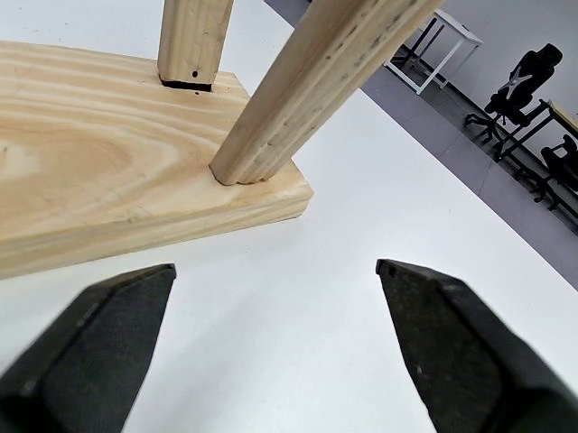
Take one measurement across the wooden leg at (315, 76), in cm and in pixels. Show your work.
Physical span ~ 3.8 cm
Endpoints: (285, 46), (341, 102)
Apparent span = sqrt((341 - 285)**2 + (102 - 46)**2) = 79 px
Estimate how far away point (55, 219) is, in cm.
11.6
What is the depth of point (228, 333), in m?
0.147
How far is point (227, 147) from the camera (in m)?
0.156
